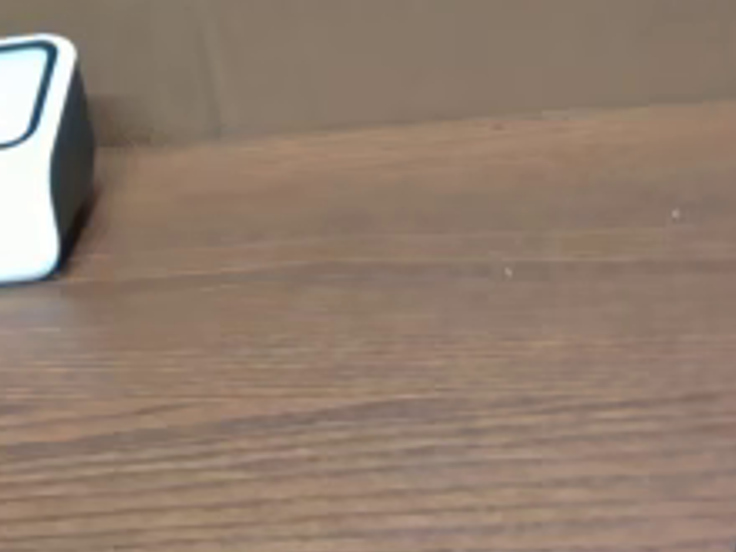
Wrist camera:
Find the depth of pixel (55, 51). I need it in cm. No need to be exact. Roughly 55 cm.
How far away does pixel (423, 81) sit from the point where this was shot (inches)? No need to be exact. Estimated at 25 in.
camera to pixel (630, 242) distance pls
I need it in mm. The depth is 493 mm.
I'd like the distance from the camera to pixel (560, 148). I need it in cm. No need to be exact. It's 58 cm away.
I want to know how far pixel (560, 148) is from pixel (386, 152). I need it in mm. approx 92 mm
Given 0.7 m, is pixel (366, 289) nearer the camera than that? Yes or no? Yes.
